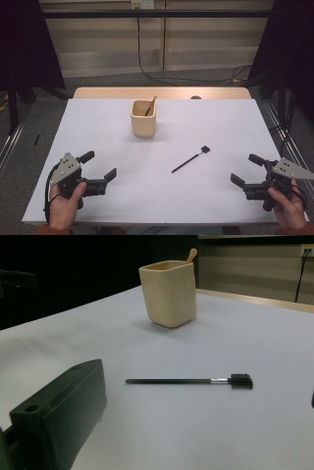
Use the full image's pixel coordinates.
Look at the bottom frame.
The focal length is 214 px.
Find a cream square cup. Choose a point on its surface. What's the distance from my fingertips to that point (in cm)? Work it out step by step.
Where the fingertips would meet: pixel (206, 364), depth ~ 11.2 cm
Cream square cup: pixel (170, 293), depth ~ 37.4 cm
Forward = object depth - fingertip depth = 37.4 - 11.2 = 26.2 cm
Right of the fingertips ~ -4.2 cm
Down from the fingertips ~ -11.0 cm
Straight-line distance = sqrt(forward**2 + right**2 + down**2) = sqrt(26.2**2 + (-4.2)**2 + (-11.0)**2) = 28.7 cm
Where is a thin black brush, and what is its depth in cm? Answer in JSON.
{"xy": [189, 381], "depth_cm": 27.3}
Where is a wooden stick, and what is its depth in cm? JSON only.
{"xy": [191, 254], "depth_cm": 38.4}
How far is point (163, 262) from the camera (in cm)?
43.0
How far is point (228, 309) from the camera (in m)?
0.468
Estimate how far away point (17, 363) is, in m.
0.360
